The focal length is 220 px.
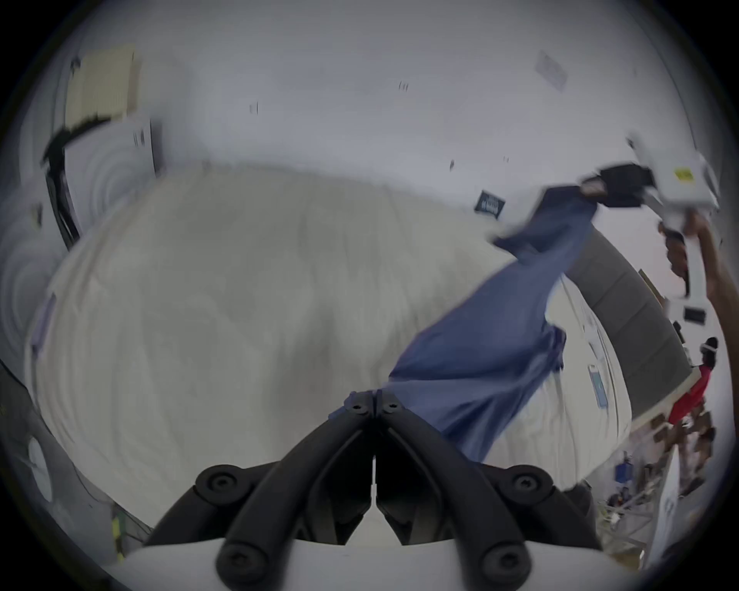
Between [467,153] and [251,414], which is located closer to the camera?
[251,414]

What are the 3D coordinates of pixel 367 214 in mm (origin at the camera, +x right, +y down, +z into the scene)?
(-7, -274, 702)

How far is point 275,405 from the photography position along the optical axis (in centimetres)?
25.8

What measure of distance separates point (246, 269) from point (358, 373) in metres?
0.307

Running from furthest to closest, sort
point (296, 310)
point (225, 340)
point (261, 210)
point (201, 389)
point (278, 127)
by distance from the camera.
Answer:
point (278, 127) → point (261, 210) → point (296, 310) → point (225, 340) → point (201, 389)

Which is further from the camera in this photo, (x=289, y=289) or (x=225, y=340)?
(x=289, y=289)

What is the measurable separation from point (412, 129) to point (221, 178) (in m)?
0.869

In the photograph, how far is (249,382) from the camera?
0.882 ft

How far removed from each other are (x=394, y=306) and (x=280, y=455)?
1.066ft

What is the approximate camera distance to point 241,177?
776mm

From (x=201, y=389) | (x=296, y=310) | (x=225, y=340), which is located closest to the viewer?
(x=201, y=389)

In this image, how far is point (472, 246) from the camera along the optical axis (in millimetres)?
727

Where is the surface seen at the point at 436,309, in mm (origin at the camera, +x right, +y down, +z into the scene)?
(141, 28, 449)

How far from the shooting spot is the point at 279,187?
0.740m

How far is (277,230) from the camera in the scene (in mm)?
525

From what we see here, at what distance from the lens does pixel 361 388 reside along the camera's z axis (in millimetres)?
304

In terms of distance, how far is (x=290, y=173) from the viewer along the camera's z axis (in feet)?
2.905

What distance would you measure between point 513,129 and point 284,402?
4.308 ft

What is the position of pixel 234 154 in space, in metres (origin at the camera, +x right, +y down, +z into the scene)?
(-0.671, -0.702, 0.800)

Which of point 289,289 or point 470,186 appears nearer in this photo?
point 289,289

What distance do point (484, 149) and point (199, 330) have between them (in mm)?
1225

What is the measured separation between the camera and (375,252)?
1.787 ft

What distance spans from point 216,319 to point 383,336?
0.296 metres
